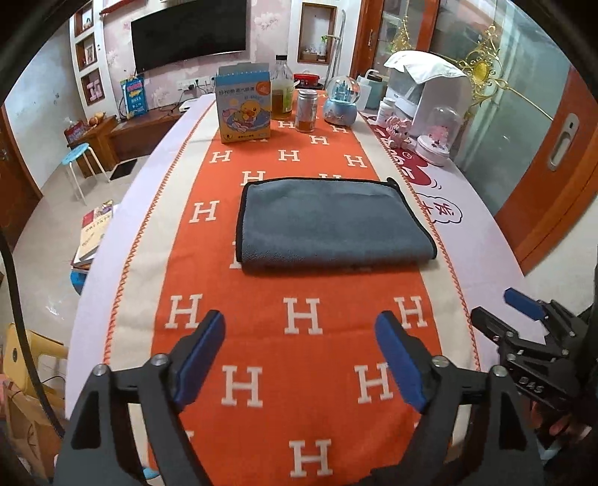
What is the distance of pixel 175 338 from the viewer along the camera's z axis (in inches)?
9.38

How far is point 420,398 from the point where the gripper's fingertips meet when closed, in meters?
0.08

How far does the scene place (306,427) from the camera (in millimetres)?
194

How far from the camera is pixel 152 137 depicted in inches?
63.77

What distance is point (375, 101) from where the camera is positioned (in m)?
0.70

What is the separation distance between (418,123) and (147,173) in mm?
762

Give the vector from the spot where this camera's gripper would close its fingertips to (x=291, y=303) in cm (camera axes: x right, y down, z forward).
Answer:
(-0.7, 2.6, 14.9)

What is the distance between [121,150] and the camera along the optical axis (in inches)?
64.05

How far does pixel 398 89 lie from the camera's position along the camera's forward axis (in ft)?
1.92

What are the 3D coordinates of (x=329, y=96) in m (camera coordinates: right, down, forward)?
(0.093, -0.454, 0.550)

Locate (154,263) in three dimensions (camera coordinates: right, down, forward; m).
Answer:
(-0.212, 0.015, 0.294)

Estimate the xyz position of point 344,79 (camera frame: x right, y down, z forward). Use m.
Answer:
(0.128, -0.480, 0.493)

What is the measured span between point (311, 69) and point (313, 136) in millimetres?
1705

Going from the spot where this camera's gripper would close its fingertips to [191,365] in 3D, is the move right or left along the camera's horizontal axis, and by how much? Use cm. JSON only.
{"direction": "left", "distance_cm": 4.0}

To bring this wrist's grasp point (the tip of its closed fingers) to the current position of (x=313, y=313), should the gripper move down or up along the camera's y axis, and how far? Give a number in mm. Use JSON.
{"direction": "down", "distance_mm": 39}

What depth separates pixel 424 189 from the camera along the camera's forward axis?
45.1cm

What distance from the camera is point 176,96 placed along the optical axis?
64.79 inches

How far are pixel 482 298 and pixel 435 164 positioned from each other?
40.5 cm

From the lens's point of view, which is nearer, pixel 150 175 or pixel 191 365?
pixel 191 365

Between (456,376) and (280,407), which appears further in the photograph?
(280,407)

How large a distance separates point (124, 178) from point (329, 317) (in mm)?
2205

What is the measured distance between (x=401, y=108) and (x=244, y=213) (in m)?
0.64

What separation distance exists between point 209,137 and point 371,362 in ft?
1.96

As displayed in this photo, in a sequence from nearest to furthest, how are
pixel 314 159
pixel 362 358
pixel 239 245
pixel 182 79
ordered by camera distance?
pixel 362 358 < pixel 239 245 < pixel 314 159 < pixel 182 79

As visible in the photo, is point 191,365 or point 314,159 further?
point 314,159

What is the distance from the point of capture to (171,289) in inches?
10.82

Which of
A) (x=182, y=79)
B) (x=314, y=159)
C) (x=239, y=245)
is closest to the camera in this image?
(x=239, y=245)
